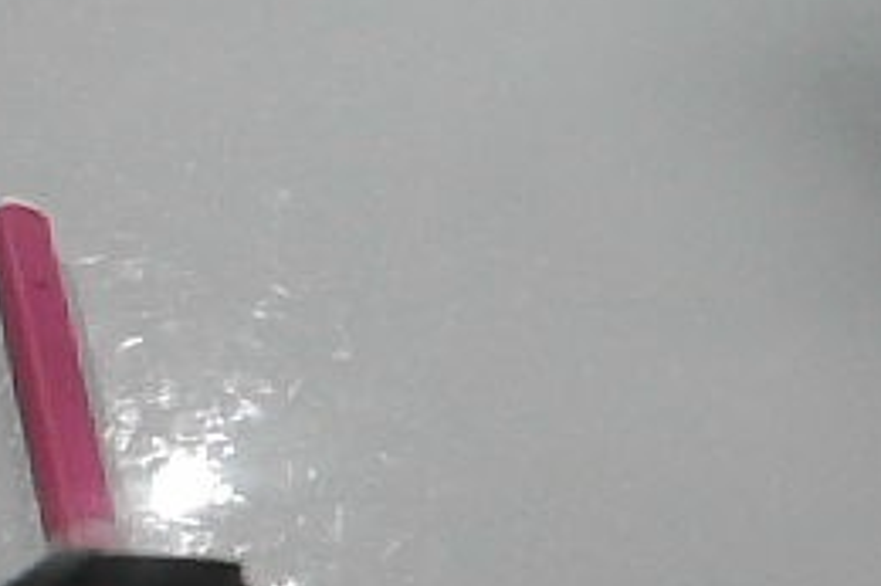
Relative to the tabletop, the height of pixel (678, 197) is 0.0 cm.
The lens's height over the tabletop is 34.7 cm.
